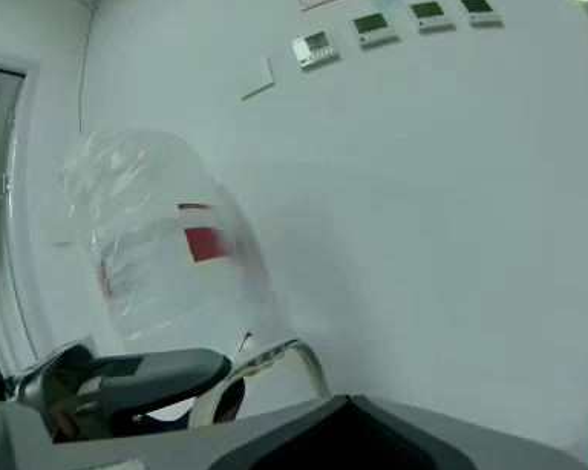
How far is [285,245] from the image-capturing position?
0.49 meters

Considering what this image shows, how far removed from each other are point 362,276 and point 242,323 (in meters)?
0.24

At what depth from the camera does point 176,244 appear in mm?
356

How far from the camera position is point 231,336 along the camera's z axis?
0.38 m

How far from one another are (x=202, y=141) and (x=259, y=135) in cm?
16.3

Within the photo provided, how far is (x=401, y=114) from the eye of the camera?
39.8 cm

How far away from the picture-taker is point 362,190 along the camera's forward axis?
425 millimetres

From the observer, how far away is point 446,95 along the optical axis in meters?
0.36

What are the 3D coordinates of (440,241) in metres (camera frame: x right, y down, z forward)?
(0.257, 0.002, 0.360)

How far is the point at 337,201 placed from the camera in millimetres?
444

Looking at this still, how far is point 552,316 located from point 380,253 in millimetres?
373

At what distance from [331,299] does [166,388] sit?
37.0cm

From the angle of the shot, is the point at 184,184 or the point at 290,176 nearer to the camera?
the point at 184,184

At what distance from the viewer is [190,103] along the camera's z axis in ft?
2.02

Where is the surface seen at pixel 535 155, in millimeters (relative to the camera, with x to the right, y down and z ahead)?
(423, -181, 286)

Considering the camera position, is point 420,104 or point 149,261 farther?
point 420,104

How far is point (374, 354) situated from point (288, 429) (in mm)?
410

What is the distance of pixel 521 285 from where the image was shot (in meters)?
0.28

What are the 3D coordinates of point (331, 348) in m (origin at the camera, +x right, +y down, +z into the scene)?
(0.071, 0.236, 0.441)

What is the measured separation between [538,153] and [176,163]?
0.66 m
